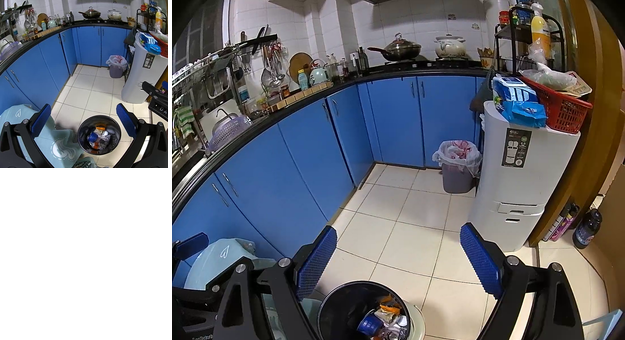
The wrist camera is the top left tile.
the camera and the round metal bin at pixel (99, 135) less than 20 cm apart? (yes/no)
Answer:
No
